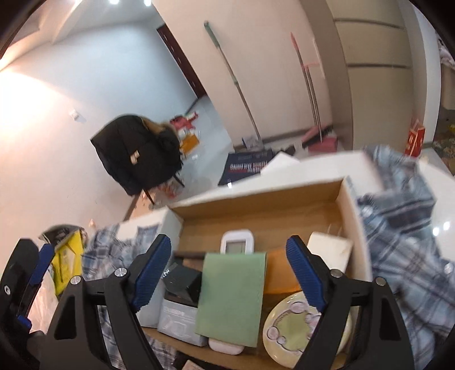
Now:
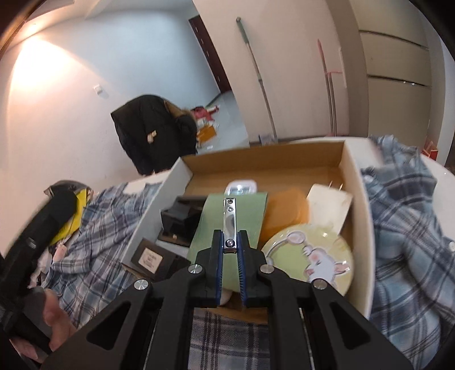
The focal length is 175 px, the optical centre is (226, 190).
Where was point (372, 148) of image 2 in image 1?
[368, 164]
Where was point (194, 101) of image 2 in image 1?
[173, 111]
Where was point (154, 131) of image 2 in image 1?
[136, 152]
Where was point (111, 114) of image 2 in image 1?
[91, 140]
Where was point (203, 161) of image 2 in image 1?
[193, 208]
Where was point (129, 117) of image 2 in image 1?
[109, 141]
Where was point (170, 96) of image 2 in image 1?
[147, 111]
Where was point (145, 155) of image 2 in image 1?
[132, 175]
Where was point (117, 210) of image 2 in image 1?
[116, 261]
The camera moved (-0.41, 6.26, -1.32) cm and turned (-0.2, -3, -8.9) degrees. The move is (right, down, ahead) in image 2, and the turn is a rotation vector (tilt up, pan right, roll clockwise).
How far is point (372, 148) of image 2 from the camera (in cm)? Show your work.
Same point in image 1: (368, 164)
Lens distortion: too large to triangulate
Depth by eye ≈ 20.5 cm
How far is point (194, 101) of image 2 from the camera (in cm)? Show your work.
Same point in image 1: (173, 111)
Lens distortion: too large to triangulate
Depth by eye ≈ 293.9 cm
